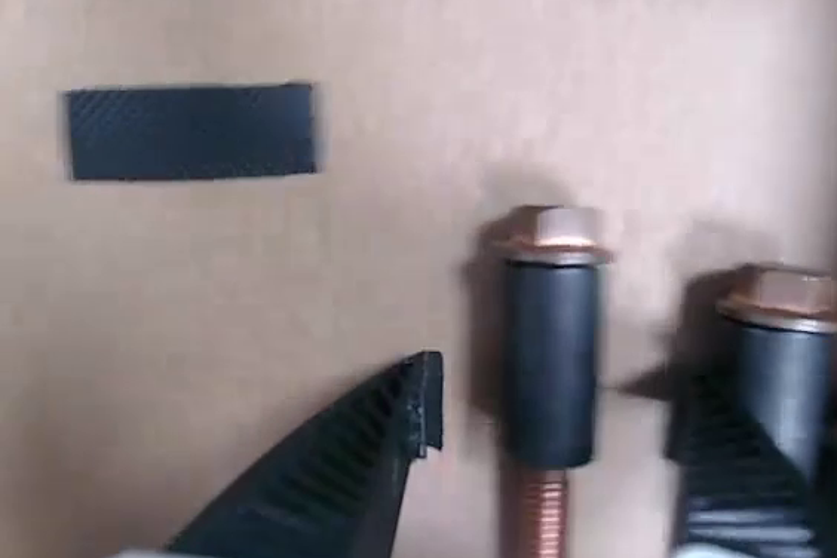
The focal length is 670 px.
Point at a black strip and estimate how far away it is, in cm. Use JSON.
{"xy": [189, 129], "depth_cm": 12.8}
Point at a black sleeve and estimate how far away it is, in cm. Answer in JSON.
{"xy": [551, 356], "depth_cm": 11.9}
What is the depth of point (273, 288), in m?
0.132
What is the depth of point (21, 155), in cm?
13.0
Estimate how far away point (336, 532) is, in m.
0.088
